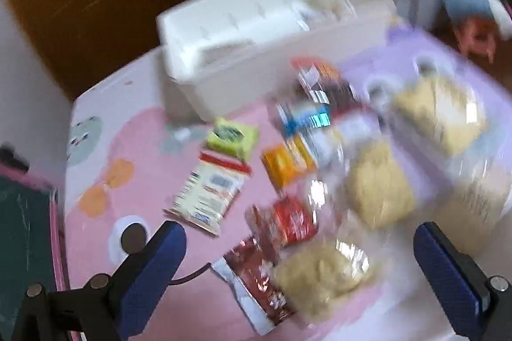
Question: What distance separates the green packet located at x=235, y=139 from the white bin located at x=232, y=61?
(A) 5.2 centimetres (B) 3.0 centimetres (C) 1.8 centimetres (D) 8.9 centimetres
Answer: D

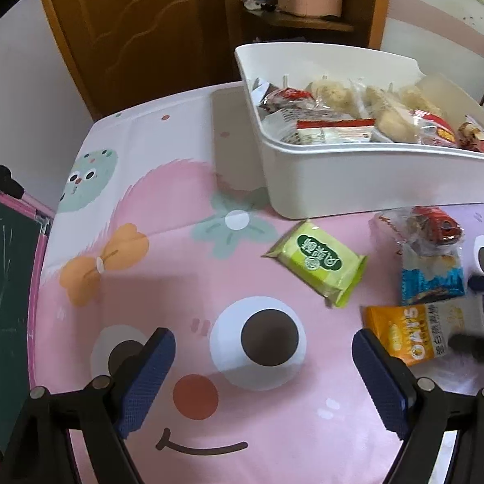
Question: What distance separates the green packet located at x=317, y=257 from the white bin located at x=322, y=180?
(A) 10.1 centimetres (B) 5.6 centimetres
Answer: B

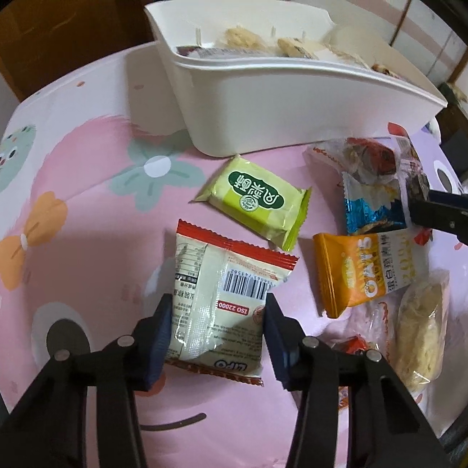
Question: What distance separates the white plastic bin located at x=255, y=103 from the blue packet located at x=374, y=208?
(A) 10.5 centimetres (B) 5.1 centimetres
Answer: A

